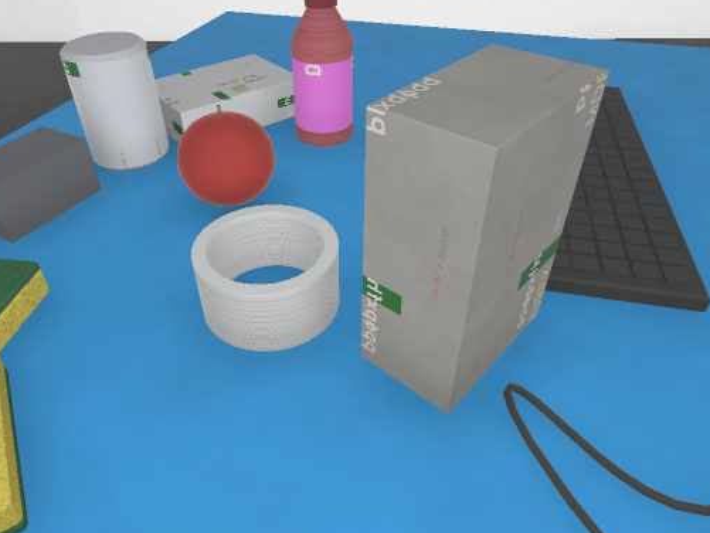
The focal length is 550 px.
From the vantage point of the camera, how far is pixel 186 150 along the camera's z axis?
42.6cm

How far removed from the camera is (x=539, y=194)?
267mm

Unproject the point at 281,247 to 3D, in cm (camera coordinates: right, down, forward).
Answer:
(-5.4, -1.4, 39.8)

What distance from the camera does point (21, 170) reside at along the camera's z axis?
1.361 ft

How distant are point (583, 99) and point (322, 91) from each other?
1.009 feet

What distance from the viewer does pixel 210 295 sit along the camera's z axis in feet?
1.076

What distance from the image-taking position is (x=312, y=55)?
498 mm

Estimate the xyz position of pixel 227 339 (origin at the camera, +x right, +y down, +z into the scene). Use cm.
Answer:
(-8.1, 4.6, 34.6)

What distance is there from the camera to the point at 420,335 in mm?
292

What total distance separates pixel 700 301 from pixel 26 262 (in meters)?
0.448

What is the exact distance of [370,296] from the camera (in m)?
0.304

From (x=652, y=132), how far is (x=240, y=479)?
530mm

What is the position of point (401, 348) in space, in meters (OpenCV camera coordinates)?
(0.026, 0.045, 0.308)

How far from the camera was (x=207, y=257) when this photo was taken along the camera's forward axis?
35.1 centimetres

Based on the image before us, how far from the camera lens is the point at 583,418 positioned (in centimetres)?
31.0

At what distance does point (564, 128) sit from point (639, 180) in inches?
10.37
